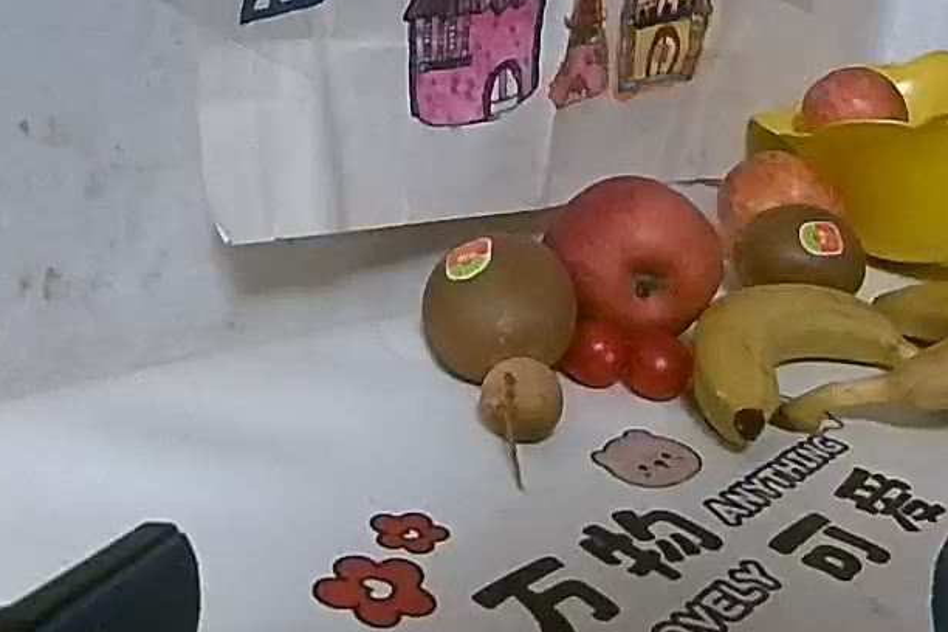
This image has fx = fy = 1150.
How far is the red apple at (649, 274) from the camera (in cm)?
46.8
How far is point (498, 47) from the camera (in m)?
0.472
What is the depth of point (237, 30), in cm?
37.3
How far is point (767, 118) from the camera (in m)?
0.687
